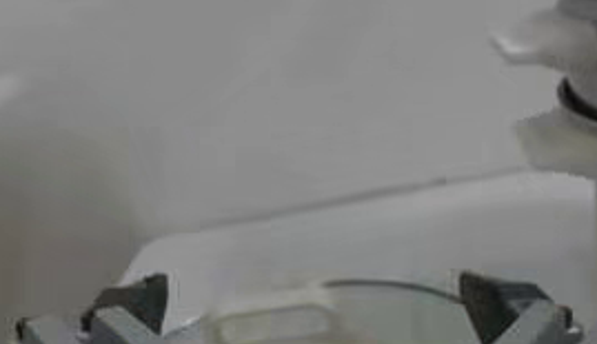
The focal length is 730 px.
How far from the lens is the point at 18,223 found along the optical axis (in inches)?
32.77

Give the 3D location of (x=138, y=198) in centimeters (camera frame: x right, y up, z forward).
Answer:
(-17.7, -2.9, 80.8)

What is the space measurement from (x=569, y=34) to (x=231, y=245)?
441 millimetres

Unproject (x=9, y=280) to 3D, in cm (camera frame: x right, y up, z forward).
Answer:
(-33.9, -12.7, 85.6)

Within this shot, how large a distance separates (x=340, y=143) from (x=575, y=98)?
374 millimetres

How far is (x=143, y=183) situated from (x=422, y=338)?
408mm

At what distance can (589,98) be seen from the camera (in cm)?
39.0

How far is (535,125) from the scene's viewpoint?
1.411ft

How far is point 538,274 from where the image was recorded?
548 mm

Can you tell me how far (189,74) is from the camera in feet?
2.489

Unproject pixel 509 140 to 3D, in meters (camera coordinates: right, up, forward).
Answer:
(0.212, 0.032, 0.748)

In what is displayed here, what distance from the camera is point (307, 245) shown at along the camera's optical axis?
27.32 inches

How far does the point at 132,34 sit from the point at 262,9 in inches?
5.56

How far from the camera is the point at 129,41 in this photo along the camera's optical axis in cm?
75.4

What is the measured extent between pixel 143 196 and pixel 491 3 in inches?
16.45

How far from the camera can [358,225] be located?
71.4cm

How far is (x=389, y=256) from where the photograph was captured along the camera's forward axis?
0.636 m

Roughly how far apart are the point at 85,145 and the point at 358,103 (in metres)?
0.301
